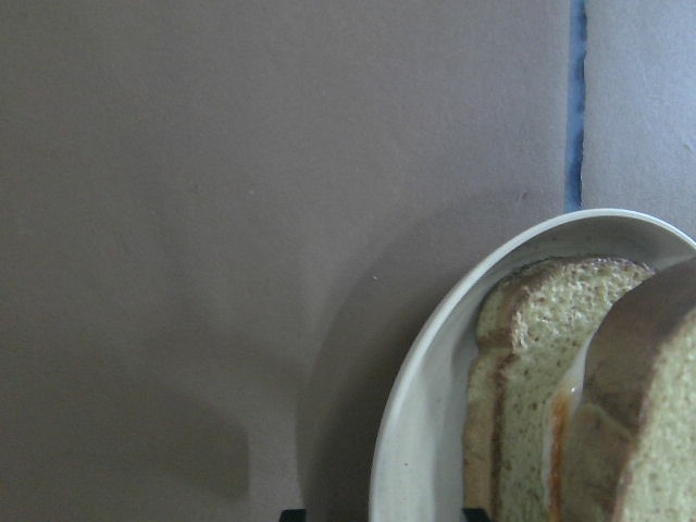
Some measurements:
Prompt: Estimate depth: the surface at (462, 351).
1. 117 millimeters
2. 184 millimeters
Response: 2

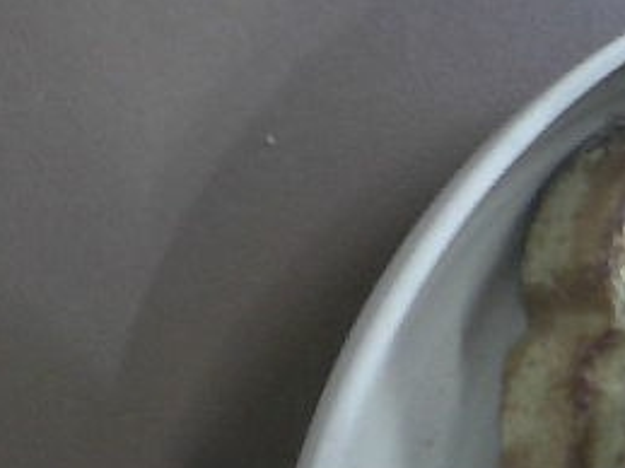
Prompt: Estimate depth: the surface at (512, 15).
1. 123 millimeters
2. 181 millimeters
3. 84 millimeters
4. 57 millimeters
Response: 2

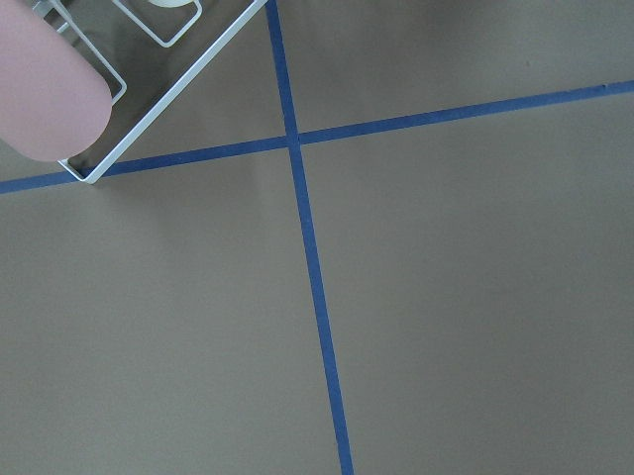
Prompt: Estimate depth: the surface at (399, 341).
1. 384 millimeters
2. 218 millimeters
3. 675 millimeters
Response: 1

